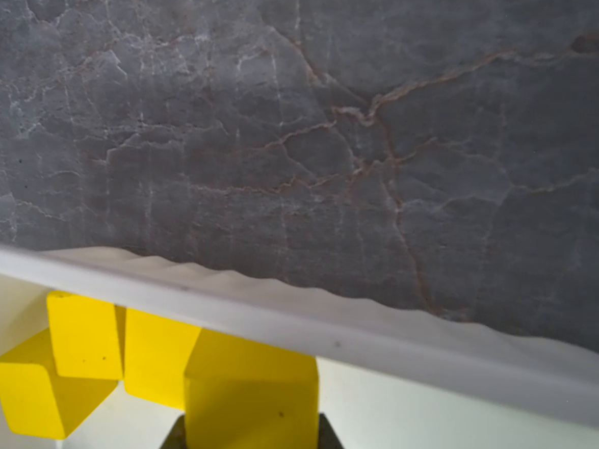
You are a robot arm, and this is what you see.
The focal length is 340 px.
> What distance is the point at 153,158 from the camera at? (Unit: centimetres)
13.3 cm.
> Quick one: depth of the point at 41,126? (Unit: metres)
0.141 m.
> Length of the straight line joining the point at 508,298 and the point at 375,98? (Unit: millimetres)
71 mm.
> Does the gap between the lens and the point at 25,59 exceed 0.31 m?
No.
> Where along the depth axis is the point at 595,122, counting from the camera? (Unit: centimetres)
11.0 cm.
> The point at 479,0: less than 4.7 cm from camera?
No.
